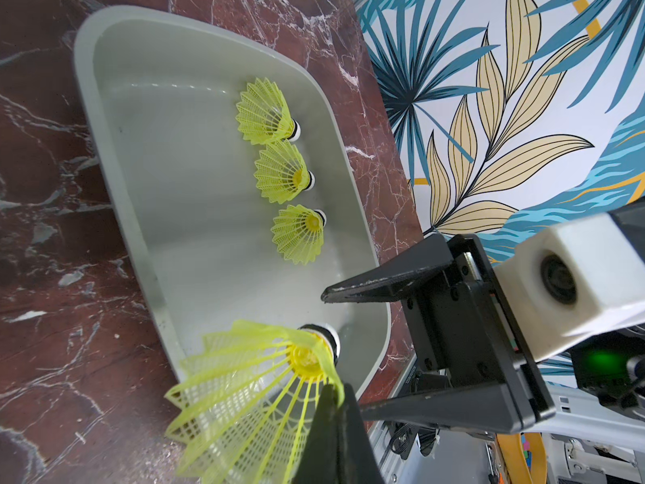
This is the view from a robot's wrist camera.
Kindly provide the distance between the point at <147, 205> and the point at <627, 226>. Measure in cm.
28.6
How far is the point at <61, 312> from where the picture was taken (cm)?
18.7
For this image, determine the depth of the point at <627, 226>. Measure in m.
0.084
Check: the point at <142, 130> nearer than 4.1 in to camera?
nope
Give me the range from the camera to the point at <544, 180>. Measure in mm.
529
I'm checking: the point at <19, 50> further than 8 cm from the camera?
yep
